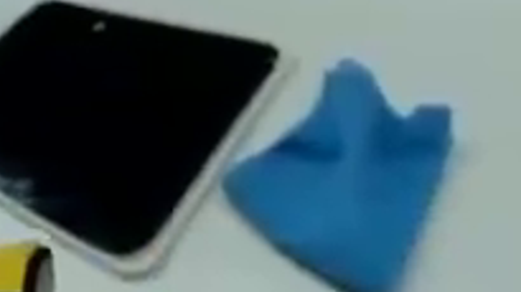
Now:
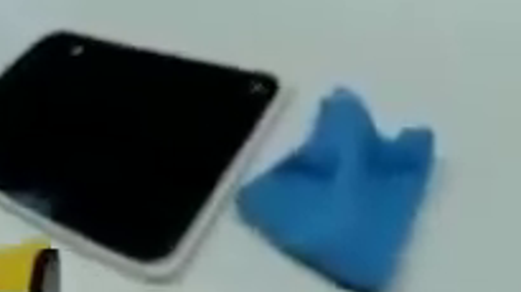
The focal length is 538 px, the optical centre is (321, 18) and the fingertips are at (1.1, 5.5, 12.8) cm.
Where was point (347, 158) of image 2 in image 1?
[354, 138]
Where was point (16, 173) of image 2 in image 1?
out of view
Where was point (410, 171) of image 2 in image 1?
[424, 153]
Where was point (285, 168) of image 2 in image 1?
[283, 149]
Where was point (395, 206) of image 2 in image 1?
[406, 195]
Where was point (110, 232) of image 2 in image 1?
[90, 221]
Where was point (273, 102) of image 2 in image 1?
[272, 73]
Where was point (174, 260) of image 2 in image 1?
[155, 250]
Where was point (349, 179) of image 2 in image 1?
[355, 162]
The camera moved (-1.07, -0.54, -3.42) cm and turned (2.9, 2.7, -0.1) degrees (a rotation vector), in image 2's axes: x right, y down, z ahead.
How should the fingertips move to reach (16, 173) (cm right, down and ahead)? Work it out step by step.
In image 1: out of view, so can't triangulate
Estimated depth ≈ 29.0 cm
Right of the camera ≈ -19.3 cm
Down from the camera ≈ 9.8 cm
Offset = (right, down, depth) − fingertips = (-19.3, 9.8, 29.0) − (1.1, 5.5, 12.8) = (-20.4, 4.3, 16.2) cm
Between the fingers? no
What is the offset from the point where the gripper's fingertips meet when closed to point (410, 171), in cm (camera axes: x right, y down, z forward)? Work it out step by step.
In image 1: (424, 153)
Lens distortion: too large to triangulate
Estimated depth ≈ 27.4 cm
Right of the camera ≈ 4.7 cm
Down from the camera ≈ 8.1 cm
Offset = (right, down, depth) − fingertips = (4.7, 8.1, 27.4) − (1.1, 5.5, 12.8) = (3.6, 2.6, 14.6) cm
Between the fingers? no
